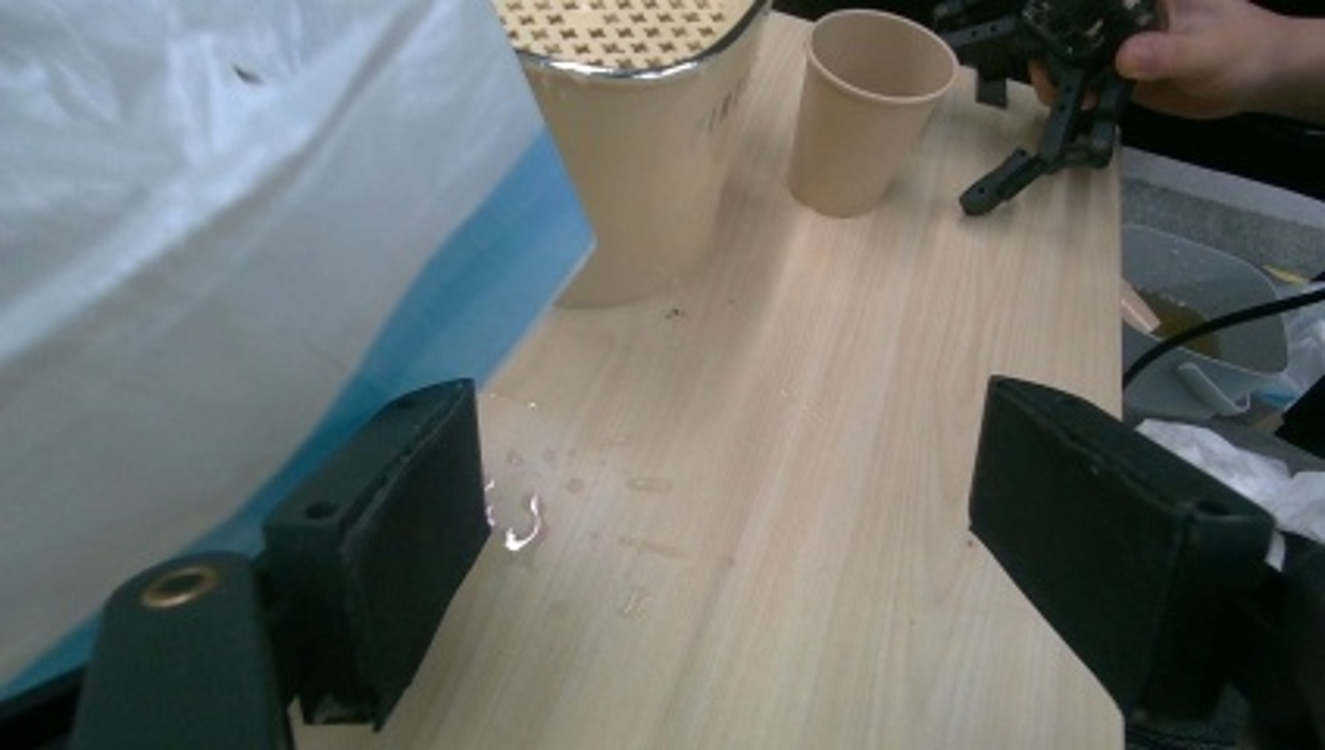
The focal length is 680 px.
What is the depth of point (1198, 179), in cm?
139.9
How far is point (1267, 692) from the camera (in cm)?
6.3
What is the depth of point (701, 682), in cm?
23.7
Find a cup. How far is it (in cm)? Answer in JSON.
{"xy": [879, 67], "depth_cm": 34.8}
